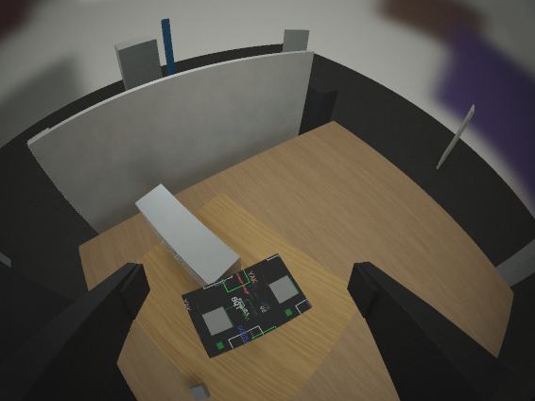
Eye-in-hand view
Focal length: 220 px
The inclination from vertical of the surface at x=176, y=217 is 90 degrees.
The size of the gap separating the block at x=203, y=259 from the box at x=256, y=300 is 1.3 cm.
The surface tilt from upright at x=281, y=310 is 90 degrees.
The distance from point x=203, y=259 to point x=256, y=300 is 10.3 cm.
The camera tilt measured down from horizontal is 53 degrees.
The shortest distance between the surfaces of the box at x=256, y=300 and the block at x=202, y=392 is 8.3 cm.
